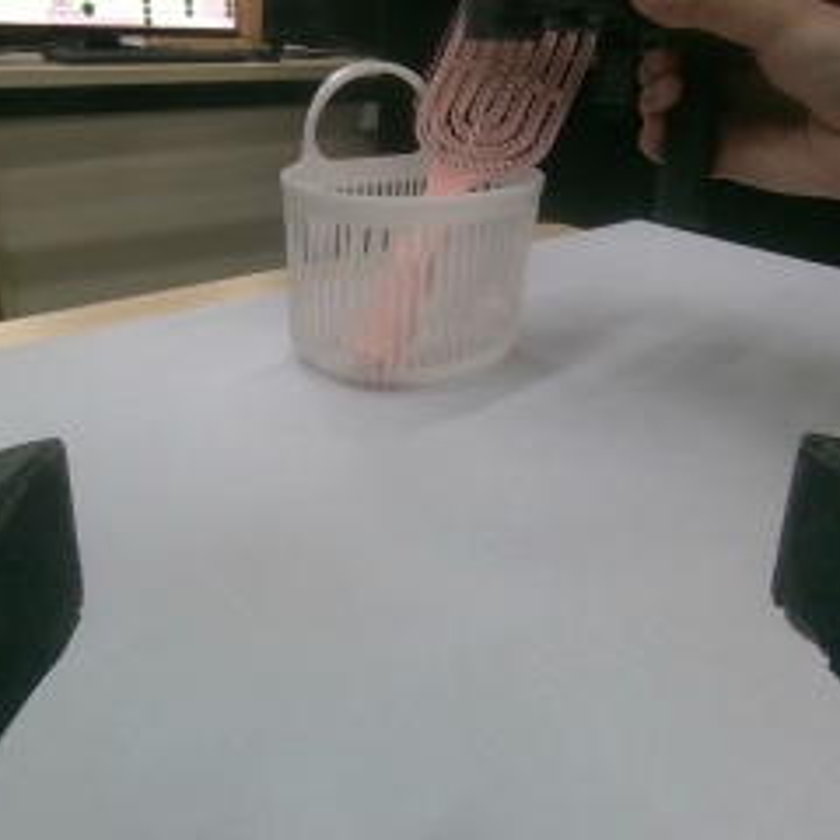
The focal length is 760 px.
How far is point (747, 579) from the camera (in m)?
0.25
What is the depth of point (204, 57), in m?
1.57
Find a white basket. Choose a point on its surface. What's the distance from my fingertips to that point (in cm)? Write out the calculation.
Where the fingertips would meet: pixel (416, 470), depth ≈ 11.4 cm
White basket: pixel (404, 260), depth ≈ 33.6 cm
Forward = object depth - fingertip depth = 33.6 - 11.4 = 22.2 cm
Right of the fingertips ≈ 1.4 cm
Down from the fingertips ≈ -7.8 cm
Total distance = √(forward² + right² + down²) = √(22.2² + 1.4² + (-7.8)²) = 23.6 cm
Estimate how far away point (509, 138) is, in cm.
36.6
